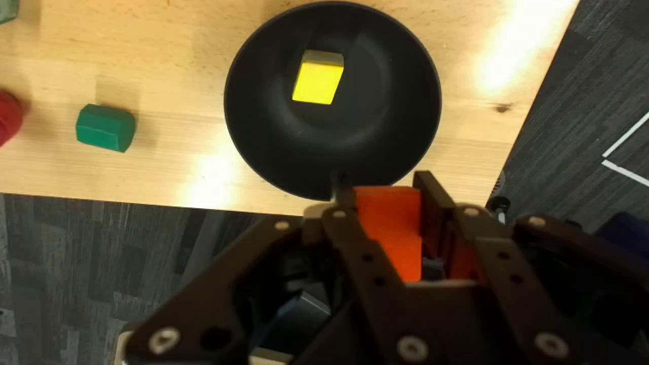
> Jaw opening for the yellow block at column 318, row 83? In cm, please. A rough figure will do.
Somewhere near 3 centimetres.
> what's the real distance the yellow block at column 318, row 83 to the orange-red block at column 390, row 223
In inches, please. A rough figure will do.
Around 7 inches, point to point.
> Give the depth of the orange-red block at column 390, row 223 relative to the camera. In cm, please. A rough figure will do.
Close to 15 centimetres.
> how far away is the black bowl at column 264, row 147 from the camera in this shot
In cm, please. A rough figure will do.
Roughly 34 centimetres.
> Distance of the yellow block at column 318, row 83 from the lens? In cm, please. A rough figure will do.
I'd estimate 30 centimetres.
